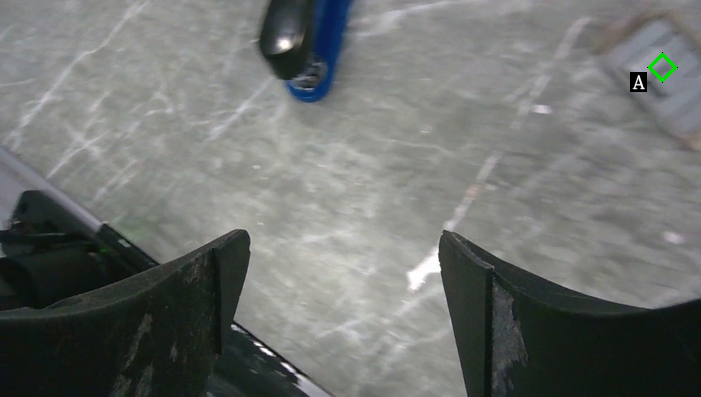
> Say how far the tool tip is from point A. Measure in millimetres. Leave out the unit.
228
